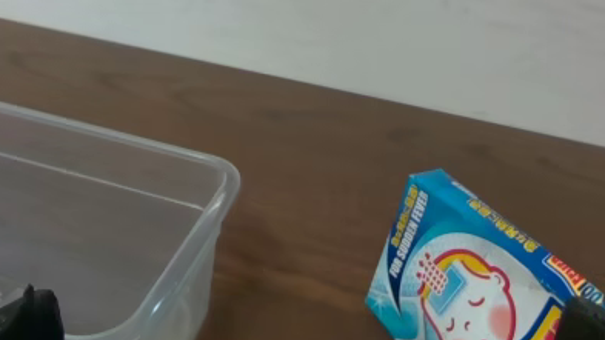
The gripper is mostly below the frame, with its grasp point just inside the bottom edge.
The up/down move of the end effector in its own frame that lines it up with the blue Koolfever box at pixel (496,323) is 10.3 centimeters down.
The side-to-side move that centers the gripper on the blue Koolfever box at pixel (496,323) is 9.0 centimeters to the right.
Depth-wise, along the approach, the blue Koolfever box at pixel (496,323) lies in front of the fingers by 11.2 centimeters.
